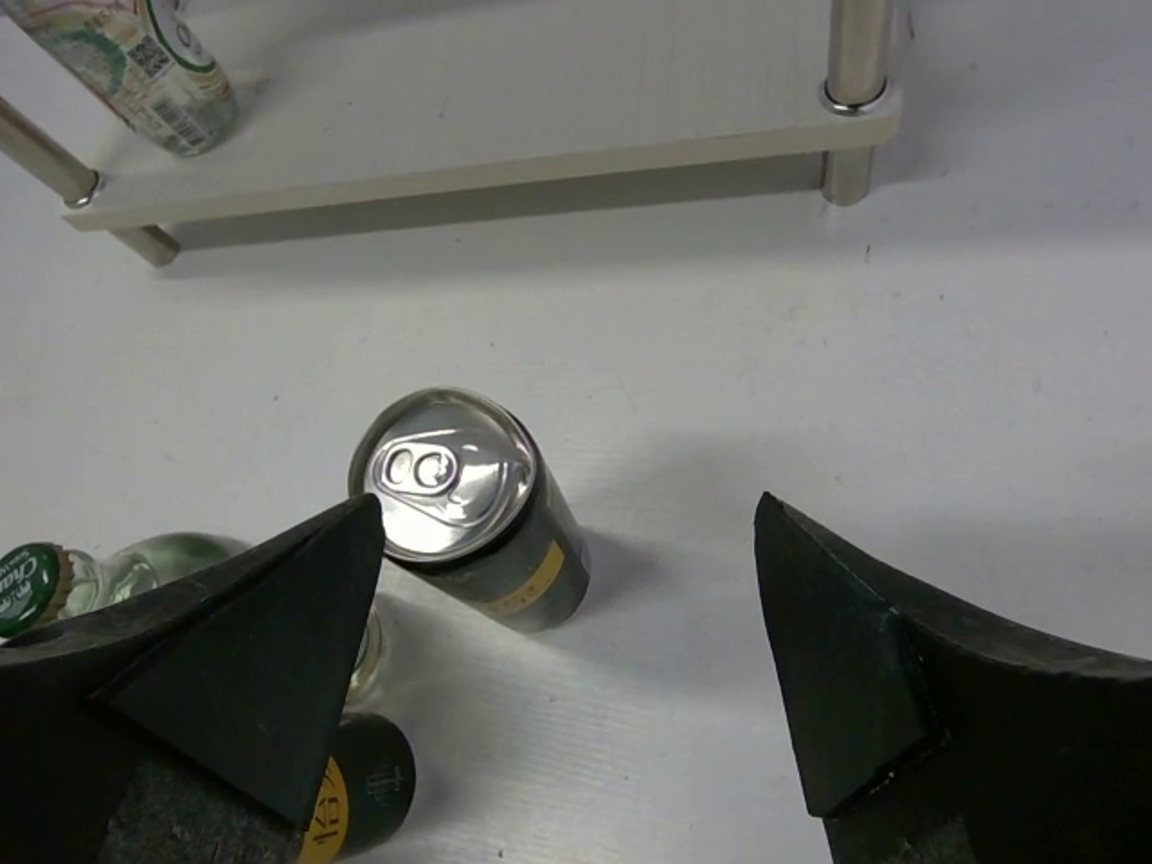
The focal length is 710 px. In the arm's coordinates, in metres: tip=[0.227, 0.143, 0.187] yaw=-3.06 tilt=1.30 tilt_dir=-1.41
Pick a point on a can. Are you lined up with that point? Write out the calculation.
Can: pixel (477, 517)
Spot straight below the gripper: (699, 631)
Gap right in the picture ~ -0.039 m
Gap up in the picture ~ 0.013 m
Picture right, in the arm's axes = (cos(yaw), sin(yaw)) = (cos(-3.06), sin(-3.06)) = (-0.997, -0.082)
Picture up, in the arm's axes = (-sin(yaw), cos(yaw)) = (0.082, -0.997)
Move = gap right * picture right + gap up * picture up = -0.039 * (-0.997, -0.082) + 0.013 * (0.082, -0.997) = (0.040, -0.010) m
New position = tip + move = (0.227, 0.143) + (0.040, -0.010) = (0.267, 0.133) m
Distance to move = sqrt(0.040**2 + (-0.010)**2) = 0.041 m
Lined up (within 0.02 m)? 0.041 >= 0.02, so no
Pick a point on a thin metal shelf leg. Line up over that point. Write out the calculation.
Thin metal shelf leg: pixel (45, 148)
Spot straight below the gripper: (699, 631)
Gap right in the picture ~ -0.352 m
Gap up in the picture ~ 0.271 m
Picture right, in the arm's axes = (cos(yaw), sin(yaw)) = (cos(-3.06), sin(-3.06)) = (-0.997, -0.082)
Picture up, in the arm's axes = (-sin(yaw), cos(yaw)) = (0.082, -0.997)
Move = gap right * picture right + gap up * picture up = -0.352 * (-0.997, -0.082) + 0.271 * (0.082, -0.997) = (0.373, -0.241) m
New position = tip + move = (0.227, 0.143) + (0.373, -0.241) = (0.600, -0.098) m
Distance to move = sqrt(0.373**2 + (-0.241)**2) = 0.444 m
Lined up already (within 0.02 m)? 0.444 >= 0.02, so no
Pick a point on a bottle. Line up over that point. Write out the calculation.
Bottle: pixel (130, 49)
Spot straight below the gripper: (699, 631)
Gap right in the picture ~ -0.261 m
Gap up in the picture ~ 0.284 m
Picture right, in the arm's axes = (cos(yaw), sin(yaw)) = (cos(-3.06), sin(-3.06)) = (-0.997, -0.082)
Picture up, in the arm's axes = (-sin(yaw), cos(yaw)) = (0.082, -0.997)
Move = gap right * picture right + gap up * picture up = -0.261 * (-0.997, -0.082) + 0.284 * (0.082, -0.997) = (0.284, -0.262) m
New position = tip + move = (0.227, 0.143) + (0.284, -0.262) = (0.511, -0.119) m
Distance to move = sqrt(0.284**2 + (-0.262)**2) = 0.386 m
Lined up already (within 0.02 m)? 0.386 >= 0.02, so no
